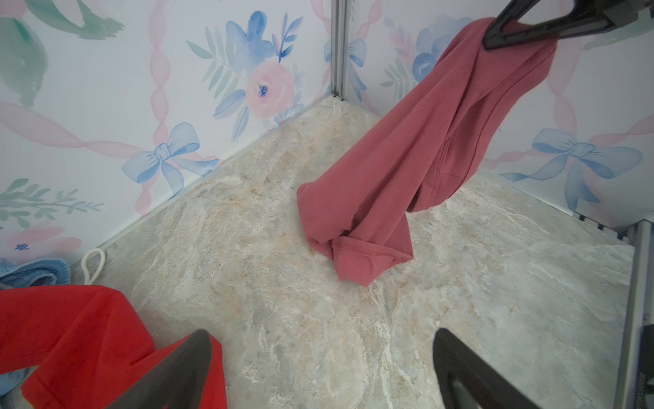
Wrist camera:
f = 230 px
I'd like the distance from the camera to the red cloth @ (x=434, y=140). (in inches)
10.1 inches.
